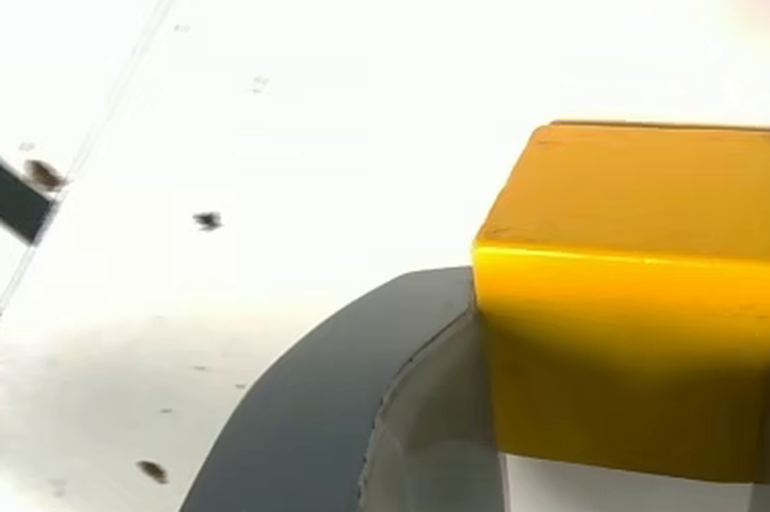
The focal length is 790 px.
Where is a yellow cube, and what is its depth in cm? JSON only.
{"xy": [633, 241], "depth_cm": 9.8}
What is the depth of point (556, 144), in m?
0.12
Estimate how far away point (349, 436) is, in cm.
8.5
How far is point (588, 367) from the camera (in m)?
0.11
